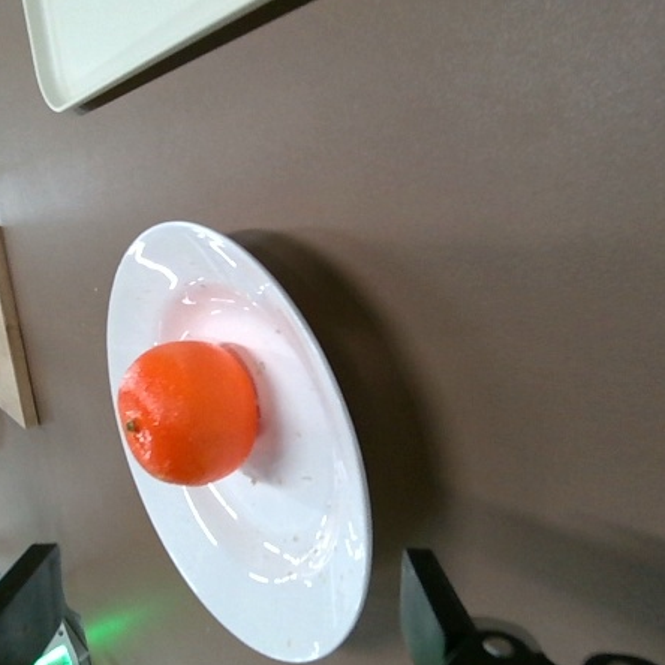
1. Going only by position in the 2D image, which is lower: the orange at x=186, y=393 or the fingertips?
the fingertips
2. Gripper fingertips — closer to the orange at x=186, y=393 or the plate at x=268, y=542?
the orange
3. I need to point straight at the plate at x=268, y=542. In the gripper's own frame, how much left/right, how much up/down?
right: 0.9 cm, then down: 6.4 cm
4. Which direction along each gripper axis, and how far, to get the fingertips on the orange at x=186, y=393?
left: 2.9 cm, then up: 2.8 cm, then forward: 10.8 cm
